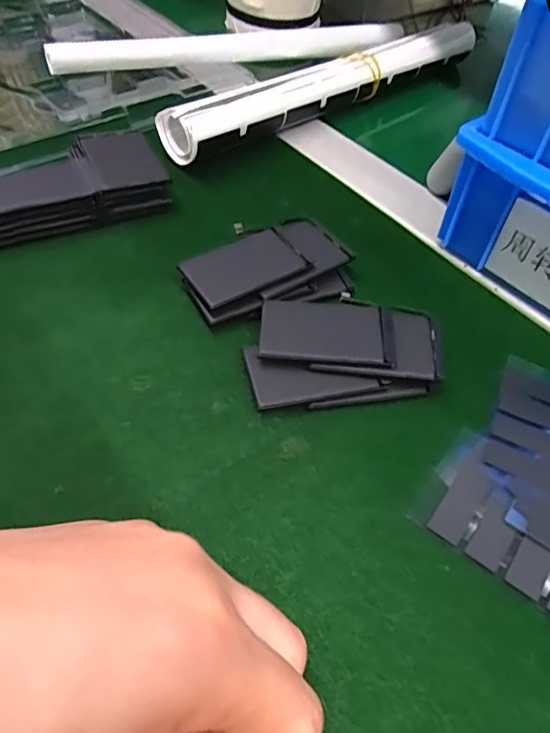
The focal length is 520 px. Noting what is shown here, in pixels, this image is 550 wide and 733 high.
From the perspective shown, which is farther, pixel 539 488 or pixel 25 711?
pixel 539 488

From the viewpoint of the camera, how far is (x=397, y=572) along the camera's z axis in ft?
0.597

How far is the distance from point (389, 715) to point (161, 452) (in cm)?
11.7

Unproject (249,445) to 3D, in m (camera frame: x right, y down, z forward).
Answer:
(-0.010, 0.032, 0.210)

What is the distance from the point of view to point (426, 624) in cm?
17.2

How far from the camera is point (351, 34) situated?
434mm

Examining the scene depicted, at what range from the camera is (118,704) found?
9.8 centimetres

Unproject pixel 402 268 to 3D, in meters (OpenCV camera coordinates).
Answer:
(0.071, -0.055, 0.290)

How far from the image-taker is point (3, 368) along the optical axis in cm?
22.6

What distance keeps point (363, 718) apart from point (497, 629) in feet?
0.176

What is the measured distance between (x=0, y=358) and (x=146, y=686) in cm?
17.4

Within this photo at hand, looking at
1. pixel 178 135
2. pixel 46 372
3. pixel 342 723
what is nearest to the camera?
pixel 342 723

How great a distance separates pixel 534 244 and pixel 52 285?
23.5cm

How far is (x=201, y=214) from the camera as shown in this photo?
1.015 feet

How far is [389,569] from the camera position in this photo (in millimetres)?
182

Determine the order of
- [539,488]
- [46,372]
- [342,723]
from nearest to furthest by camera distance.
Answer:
1. [342,723]
2. [539,488]
3. [46,372]

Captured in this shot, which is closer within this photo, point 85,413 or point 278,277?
point 85,413

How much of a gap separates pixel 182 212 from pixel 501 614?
251 millimetres

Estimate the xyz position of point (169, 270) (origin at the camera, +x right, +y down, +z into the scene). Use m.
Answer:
(-0.054, -0.049, 0.267)

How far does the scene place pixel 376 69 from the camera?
1.256 feet

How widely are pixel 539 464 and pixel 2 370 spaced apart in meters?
0.227

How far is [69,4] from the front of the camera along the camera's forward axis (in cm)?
46.4
